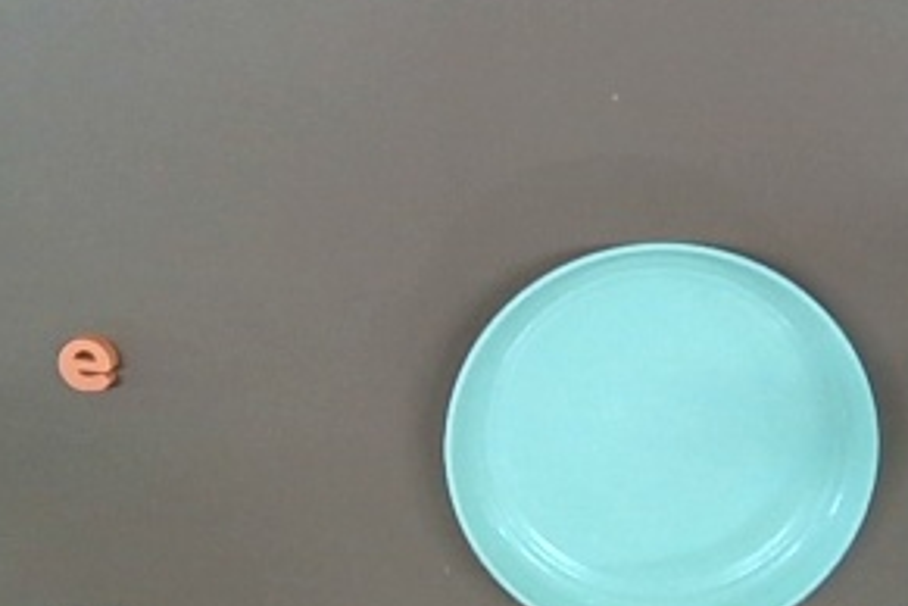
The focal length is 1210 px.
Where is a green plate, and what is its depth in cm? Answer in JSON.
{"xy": [663, 442], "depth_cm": 57.1}
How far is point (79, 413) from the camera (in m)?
0.577
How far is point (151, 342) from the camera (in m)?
0.569
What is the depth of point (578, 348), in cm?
56.2
